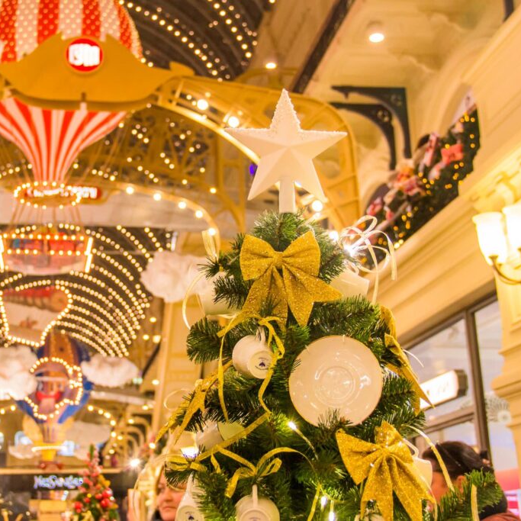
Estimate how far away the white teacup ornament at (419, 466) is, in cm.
226.8
